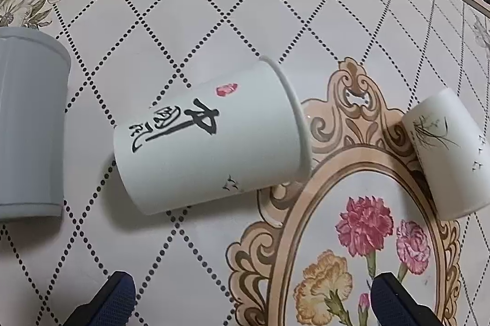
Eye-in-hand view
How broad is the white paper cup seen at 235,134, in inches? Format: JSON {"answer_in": 2.2}
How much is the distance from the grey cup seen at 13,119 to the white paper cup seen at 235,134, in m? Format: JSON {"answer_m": 0.112}
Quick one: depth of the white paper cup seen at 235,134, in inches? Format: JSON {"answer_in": 4.8}
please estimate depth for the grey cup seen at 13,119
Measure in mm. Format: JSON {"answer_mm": 100}
